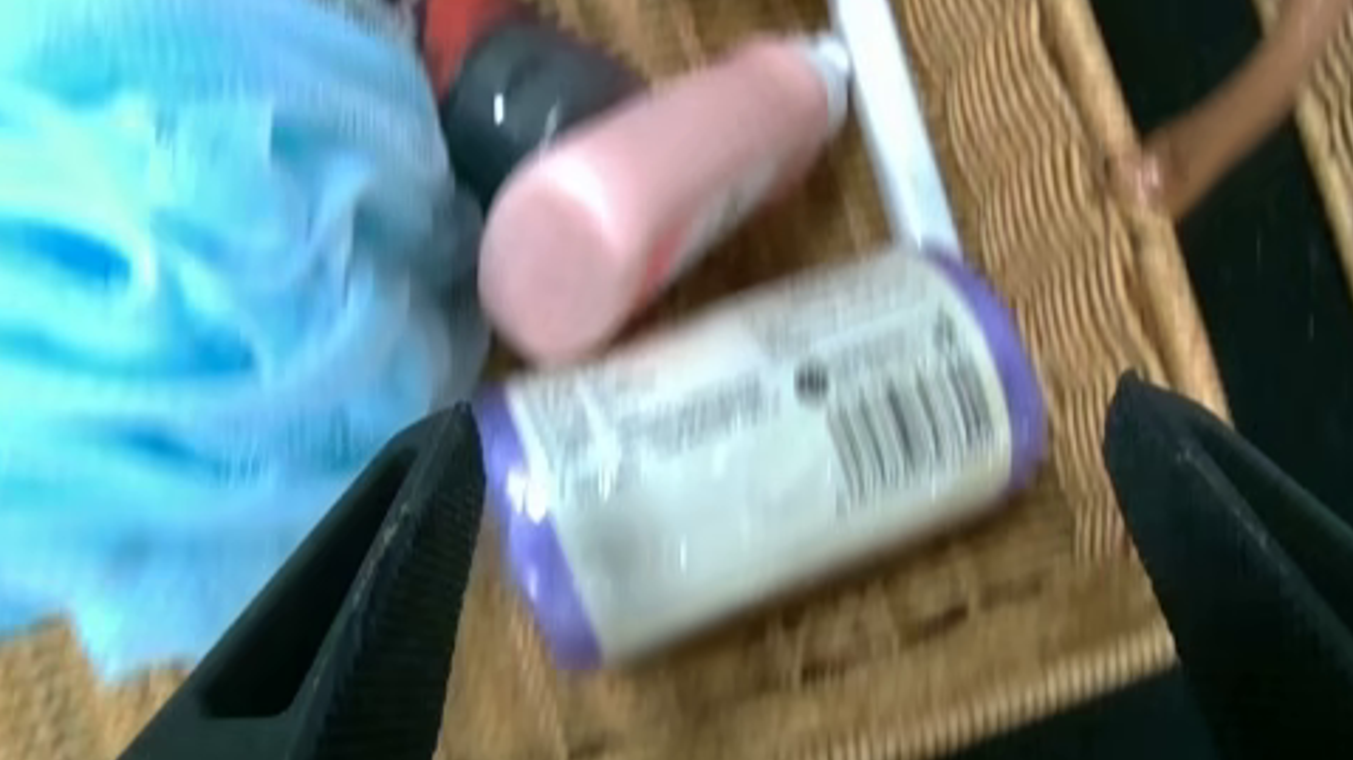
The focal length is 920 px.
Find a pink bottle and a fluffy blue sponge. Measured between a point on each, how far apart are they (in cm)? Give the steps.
Pink bottle: at (656, 187), depth ≈ 18.3 cm
Fluffy blue sponge: at (88, 343), depth ≈ 12.6 cm
Gap in the image plane ≈ 8.4 cm
Depth gap = 18.3 - 12.6 = 5.7 cm
Straight-line distance = √(gap in the image plane² + depth gap²) = √(8.4² + 5.7²) = 10.2 cm
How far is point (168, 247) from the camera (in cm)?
12.7
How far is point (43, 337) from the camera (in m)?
0.126
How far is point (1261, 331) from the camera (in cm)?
27.8
